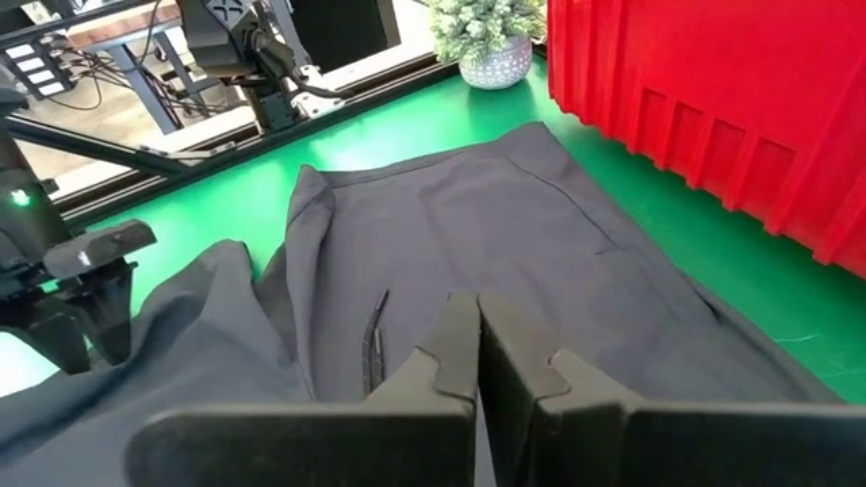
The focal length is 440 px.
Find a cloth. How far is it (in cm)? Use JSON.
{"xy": [485, 218], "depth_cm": 38.2}
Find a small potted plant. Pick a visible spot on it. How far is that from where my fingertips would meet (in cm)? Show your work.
Where the fingertips would meet: at (473, 317), depth ~ 10.9 cm
Small potted plant: at (485, 29), depth ~ 48.4 cm
Forward = object depth - fingertip depth = 48.4 - 10.9 = 37.5 cm
Right of the fingertips ~ 5.0 cm
Down from the fingertips ~ -25.7 cm
Straight-line distance = sqrt(forward**2 + right**2 + down**2) = sqrt(37.5**2 + 5.0**2 + (-25.7)**2) = 45.7 cm
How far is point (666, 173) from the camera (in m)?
0.40
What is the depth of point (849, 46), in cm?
19.9
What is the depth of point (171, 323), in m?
0.36
